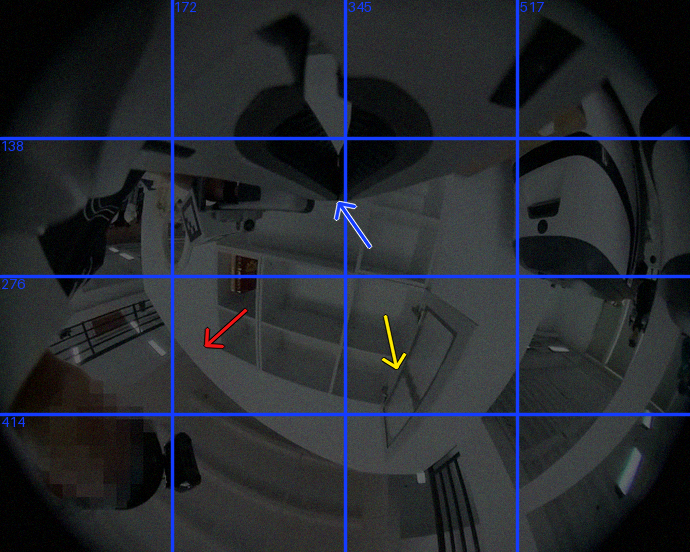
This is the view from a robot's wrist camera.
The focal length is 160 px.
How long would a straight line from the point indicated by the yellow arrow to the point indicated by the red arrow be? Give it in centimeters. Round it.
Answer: 160 centimeters.
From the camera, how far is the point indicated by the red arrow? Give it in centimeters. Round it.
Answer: 119 centimeters.
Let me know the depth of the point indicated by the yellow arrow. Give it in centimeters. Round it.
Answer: 67 centimeters.
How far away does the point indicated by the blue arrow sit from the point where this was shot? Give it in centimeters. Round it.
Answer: 78 centimeters.
